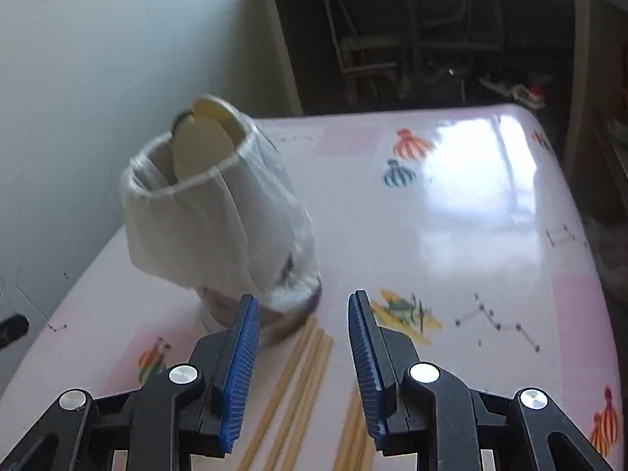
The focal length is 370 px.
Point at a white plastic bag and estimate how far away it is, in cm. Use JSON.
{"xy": [228, 232], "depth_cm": 22.1}
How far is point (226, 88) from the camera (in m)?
1.036
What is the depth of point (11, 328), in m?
0.192
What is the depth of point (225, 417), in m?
0.069
